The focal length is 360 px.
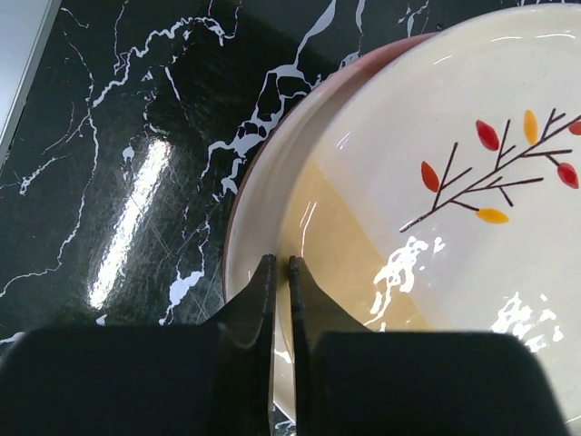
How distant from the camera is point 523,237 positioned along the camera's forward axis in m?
0.15

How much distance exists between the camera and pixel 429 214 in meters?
0.15

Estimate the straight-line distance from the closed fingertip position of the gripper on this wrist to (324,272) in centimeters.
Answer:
1.7

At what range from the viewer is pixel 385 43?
200 mm

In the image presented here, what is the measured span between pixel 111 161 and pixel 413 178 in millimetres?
156

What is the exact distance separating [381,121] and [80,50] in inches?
6.01

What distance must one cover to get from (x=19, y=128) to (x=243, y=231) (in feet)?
0.44

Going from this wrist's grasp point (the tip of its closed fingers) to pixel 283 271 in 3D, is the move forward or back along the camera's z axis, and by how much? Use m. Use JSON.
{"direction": "back", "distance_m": 0.023}

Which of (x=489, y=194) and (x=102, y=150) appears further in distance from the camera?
(x=102, y=150)

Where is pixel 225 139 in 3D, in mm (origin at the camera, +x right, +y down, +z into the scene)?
(-37, -46, 199)

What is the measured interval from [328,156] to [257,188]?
32 mm

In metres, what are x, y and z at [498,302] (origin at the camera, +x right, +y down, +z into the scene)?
(0.094, 0.036, 0.159)

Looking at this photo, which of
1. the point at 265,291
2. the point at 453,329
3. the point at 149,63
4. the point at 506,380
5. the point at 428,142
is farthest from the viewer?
the point at 149,63

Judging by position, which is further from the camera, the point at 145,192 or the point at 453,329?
the point at 145,192

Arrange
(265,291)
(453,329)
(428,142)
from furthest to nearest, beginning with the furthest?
(453,329)
(428,142)
(265,291)

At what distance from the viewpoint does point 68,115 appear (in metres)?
0.18

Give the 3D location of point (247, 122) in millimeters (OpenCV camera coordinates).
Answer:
(-25, -56, 199)

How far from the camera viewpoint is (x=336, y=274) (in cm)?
15.3

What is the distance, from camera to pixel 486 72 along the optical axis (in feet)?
0.44

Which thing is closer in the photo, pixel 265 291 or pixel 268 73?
pixel 265 291

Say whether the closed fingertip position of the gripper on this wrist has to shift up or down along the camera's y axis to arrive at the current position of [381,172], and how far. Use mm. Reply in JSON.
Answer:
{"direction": "up", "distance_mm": 39}

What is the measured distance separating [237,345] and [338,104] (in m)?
0.12

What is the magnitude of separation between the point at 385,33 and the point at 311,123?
9.8 centimetres

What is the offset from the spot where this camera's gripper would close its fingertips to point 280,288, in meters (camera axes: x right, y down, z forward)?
(-0.001, 0.001, -0.041)

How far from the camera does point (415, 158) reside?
0.467 ft

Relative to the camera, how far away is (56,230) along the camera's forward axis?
7.71 inches

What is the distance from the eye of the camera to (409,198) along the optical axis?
0.15 metres
